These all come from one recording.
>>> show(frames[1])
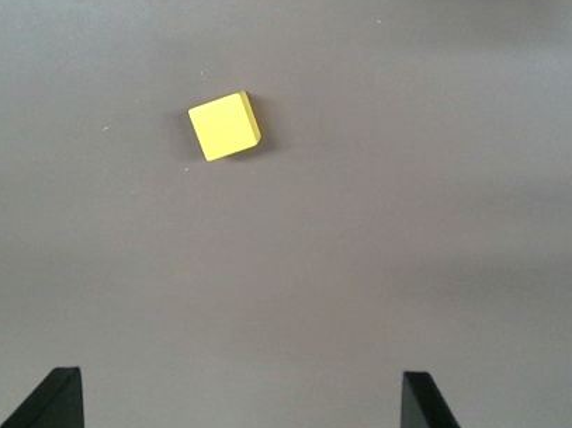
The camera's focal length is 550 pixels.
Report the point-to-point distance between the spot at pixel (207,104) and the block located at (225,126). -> 25 millimetres.
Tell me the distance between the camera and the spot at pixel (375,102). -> 509 millimetres.
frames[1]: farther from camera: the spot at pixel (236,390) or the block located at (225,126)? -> The spot at pixel (236,390).
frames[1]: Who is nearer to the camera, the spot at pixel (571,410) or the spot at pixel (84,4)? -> The spot at pixel (84,4).
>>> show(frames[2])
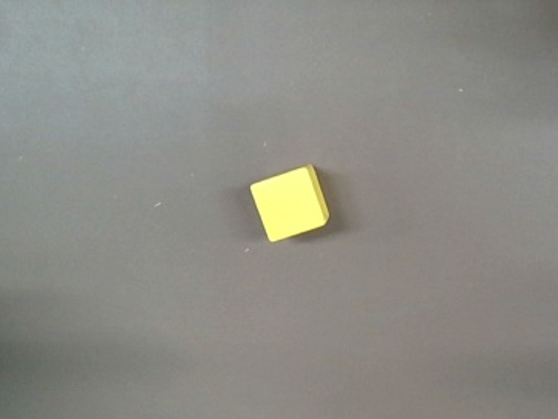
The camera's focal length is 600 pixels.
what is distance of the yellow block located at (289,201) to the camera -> 482 millimetres.
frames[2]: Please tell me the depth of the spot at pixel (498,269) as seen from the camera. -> 507 millimetres.
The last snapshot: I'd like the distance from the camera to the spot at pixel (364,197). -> 520 millimetres.
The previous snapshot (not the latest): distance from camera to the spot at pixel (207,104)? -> 470 millimetres.
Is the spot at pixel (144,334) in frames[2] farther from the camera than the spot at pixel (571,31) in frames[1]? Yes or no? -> Yes.
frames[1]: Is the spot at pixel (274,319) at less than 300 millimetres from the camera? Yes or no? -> No.
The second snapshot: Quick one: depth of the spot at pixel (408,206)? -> 514 millimetres.
